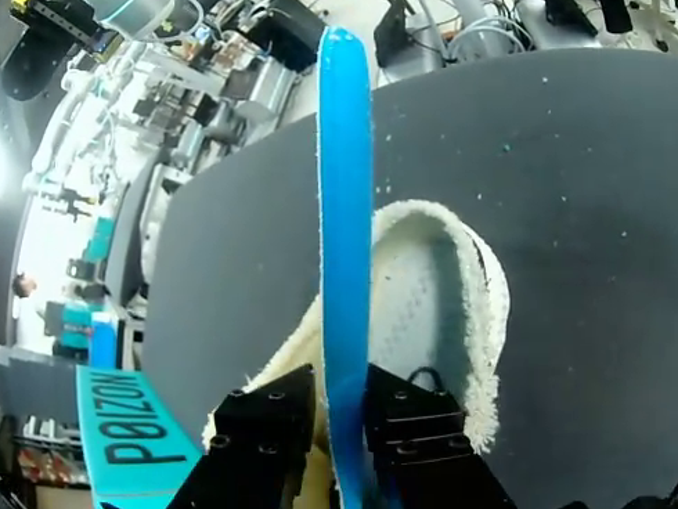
What's the range from the camera to the surface at <209, 393>?

Around 281 millimeters.

Give me the depth of the surface at <104, 346>.

Around 956 millimeters.

Please tell me the depth of the surface at <170, 244> as seen from the camera.

Around 488 millimeters.

